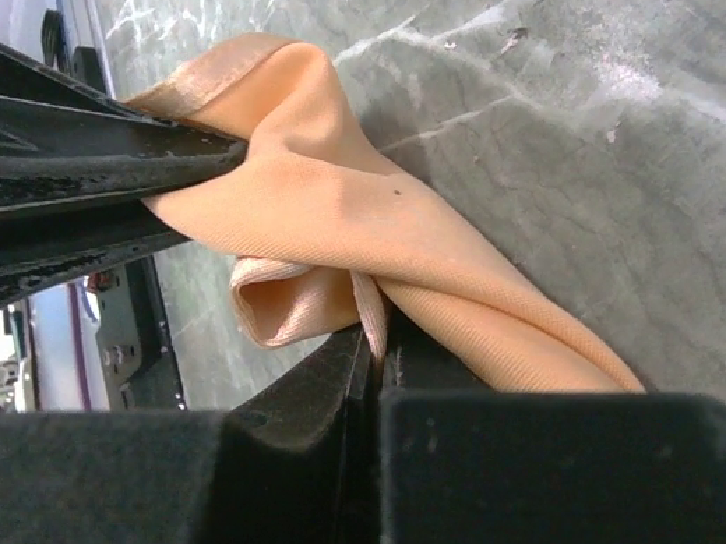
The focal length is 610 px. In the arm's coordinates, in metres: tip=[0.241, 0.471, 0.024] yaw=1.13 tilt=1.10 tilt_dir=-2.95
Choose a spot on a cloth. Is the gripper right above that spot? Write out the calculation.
Cloth: at (345, 236)
Where the gripper would land: (392, 306)
Error right in the picture: about 0.031 m (measured parallel to the ground, though from here the point appears left of the landing spot)
Error up in the picture: about 0.020 m
Picture right, in the arm's axes = (cos(yaw), sin(yaw)) = (cos(1.13), sin(1.13)) = (0.427, 0.904)
Picture up, in the arm's axes = (-sin(yaw), cos(yaw)) = (-0.904, 0.427)
Move = error right * picture right + error up * picture up = 0.031 * (0.427, 0.904) + 0.020 * (-0.904, 0.427) = (-0.005, 0.037) m
New position = tip + move = (0.241, 0.471) + (-0.005, 0.037) = (0.236, 0.508) m
Distance to move = sqrt((-0.005)^2 + 0.037^2) = 0.037 m
Lined up (within 0.02 m)? 0.037 >= 0.02, so no
